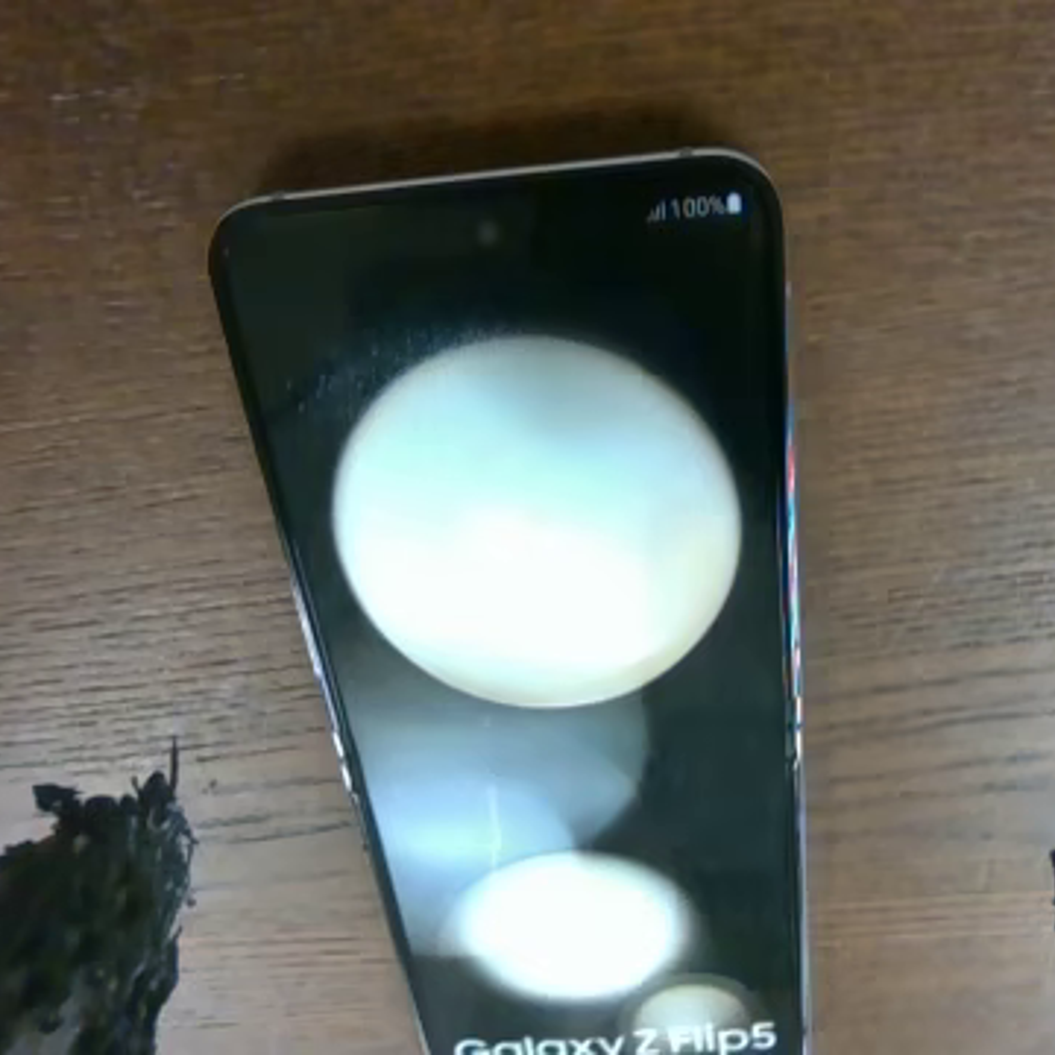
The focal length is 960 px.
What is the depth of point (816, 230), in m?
0.12
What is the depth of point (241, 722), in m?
0.15
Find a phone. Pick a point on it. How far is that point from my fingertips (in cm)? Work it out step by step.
Where the fingertips would meet: at (633, 866), depth ≈ 9.5 cm
Phone: at (508, 326), depth ≈ 11.9 cm
Forward = object depth − fingertip depth = 11.9 − 9.5 = 2.4 cm
Right of the fingertips ≈ -1.6 cm
Down from the fingertips ≈ -5.9 cm
Straight-line distance = √(forward² + right² + down²) = √(2.4² + (-1.6)² + (-5.9)²) = 6.6 cm
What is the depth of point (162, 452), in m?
0.14
